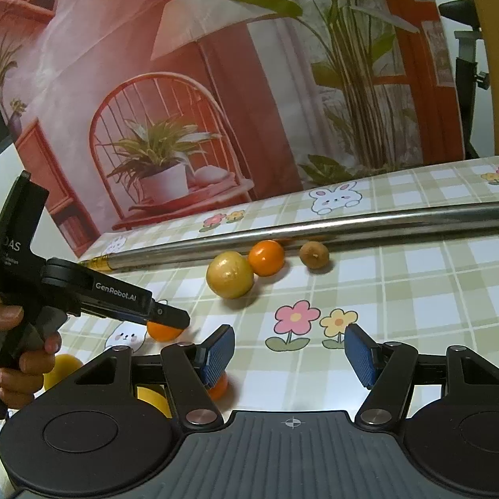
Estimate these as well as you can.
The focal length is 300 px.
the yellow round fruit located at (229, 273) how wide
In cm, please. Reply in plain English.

In reality, the yellow round fruit located at (229, 273) is 4.4 cm wide.

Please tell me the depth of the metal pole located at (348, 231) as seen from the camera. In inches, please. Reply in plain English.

Measured from the camera, the metal pole located at (348, 231) is 11.4 in away.

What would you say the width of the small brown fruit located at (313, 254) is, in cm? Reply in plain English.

To fit around the small brown fruit located at (313, 254), the fingers should spread 2.8 cm.

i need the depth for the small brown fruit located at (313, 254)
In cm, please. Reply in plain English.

From the viewpoint of this photo, the small brown fruit located at (313, 254) is 27.9 cm away.

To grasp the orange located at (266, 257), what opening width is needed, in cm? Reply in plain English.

The real width of the orange located at (266, 257) is roughly 3.6 cm.

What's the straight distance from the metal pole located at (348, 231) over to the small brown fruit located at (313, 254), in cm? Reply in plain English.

As the crow flies, the metal pole located at (348, 231) to the small brown fruit located at (313, 254) is 4.4 cm.

